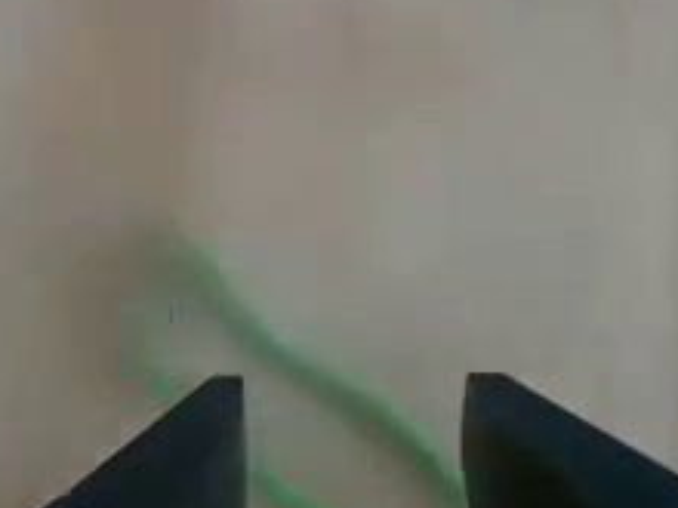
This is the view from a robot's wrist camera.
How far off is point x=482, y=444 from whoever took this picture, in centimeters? Point x=482, y=444 sits about 10.1 cm away.
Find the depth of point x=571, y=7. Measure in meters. Somewhere near 0.185 m.
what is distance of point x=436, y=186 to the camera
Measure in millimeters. Roughly 173 mm from the viewpoint.
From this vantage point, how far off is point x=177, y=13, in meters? Around 0.169 m.
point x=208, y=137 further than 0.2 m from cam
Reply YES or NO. NO
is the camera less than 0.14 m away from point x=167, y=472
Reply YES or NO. YES
